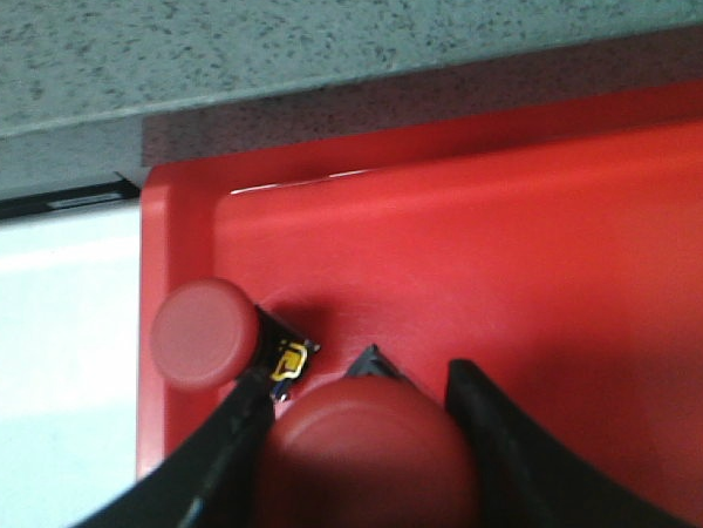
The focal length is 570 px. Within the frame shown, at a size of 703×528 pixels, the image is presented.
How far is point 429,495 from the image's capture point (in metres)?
0.083

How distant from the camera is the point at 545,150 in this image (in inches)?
10.51

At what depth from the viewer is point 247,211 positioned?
28.8 centimetres

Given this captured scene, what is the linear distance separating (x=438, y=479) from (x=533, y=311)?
0.587 ft

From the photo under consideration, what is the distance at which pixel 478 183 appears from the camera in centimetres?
27.2

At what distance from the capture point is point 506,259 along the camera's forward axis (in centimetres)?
25.9

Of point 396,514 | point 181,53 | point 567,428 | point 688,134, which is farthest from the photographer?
point 688,134

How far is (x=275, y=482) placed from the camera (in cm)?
8.7

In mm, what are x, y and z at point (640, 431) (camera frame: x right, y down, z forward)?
(115, 66, 229)

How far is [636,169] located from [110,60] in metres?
0.224

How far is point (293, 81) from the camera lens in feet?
0.641

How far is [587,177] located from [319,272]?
13.2cm

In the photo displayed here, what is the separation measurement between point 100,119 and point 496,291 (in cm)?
17.4

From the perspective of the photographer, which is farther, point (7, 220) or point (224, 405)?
point (7, 220)

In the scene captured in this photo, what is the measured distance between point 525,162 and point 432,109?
0.075m

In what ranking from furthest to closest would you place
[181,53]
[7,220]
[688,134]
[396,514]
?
1. [7,220]
2. [688,134]
3. [181,53]
4. [396,514]

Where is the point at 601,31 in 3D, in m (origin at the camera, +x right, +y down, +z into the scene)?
(0.080, -0.074, 0.182)

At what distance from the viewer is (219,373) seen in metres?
0.190

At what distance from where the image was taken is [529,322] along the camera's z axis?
0.249 m

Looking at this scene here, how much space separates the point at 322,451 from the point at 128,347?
224 millimetres

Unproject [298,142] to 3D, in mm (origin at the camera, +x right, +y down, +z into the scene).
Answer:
(-22, -49, 232)

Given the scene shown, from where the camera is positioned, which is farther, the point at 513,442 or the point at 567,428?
the point at 567,428

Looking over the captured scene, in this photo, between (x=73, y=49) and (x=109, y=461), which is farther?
(x=109, y=461)
